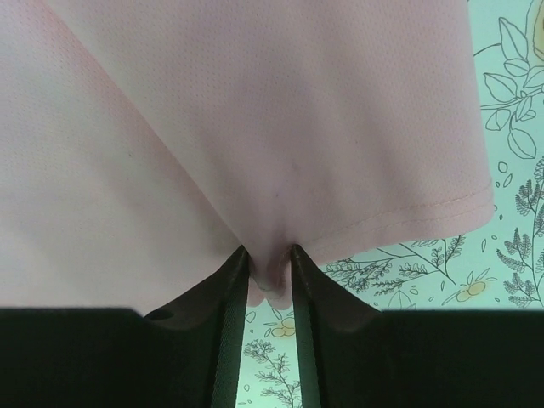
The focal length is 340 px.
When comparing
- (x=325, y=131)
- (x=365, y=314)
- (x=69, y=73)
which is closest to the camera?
(x=365, y=314)

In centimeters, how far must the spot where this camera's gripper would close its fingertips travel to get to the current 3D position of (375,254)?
5.4

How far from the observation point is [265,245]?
0.468 ft

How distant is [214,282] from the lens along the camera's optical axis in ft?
0.321

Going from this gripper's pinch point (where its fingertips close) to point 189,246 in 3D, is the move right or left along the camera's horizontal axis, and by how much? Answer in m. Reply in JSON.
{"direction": "left", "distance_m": 0.035}

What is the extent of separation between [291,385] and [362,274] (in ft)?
0.327

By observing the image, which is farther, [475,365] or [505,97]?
[505,97]

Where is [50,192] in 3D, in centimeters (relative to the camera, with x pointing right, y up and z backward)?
(-8.2, 0.6, -12.3)

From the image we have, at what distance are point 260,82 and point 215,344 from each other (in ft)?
0.272

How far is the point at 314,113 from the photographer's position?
119 millimetres

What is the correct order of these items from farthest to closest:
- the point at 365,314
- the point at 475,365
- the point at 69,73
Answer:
the point at 69,73, the point at 365,314, the point at 475,365

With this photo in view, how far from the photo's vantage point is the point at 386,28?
0.337ft

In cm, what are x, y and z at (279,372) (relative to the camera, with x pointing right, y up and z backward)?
(0.4, -10.5, -21.1)

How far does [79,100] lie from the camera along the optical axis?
10.7cm

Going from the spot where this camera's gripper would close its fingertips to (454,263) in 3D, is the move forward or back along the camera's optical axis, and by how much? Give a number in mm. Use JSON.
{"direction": "forward", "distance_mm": 24}

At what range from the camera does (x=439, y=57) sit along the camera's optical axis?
0.352ft

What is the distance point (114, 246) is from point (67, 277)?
29 millimetres

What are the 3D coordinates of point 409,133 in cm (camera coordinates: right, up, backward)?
(5.0, 2.7, -12.0)

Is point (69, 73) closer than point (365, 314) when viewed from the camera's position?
No

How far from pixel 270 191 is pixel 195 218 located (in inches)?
1.32

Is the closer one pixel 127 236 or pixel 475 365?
pixel 475 365

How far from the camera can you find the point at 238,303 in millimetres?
102

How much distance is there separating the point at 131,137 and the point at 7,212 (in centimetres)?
5.9

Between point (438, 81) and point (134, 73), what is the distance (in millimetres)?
99

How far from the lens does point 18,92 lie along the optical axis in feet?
0.338

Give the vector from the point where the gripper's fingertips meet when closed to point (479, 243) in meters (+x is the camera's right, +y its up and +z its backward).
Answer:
(0.106, 0.001, -0.018)

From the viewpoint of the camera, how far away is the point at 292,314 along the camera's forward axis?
7.13 inches
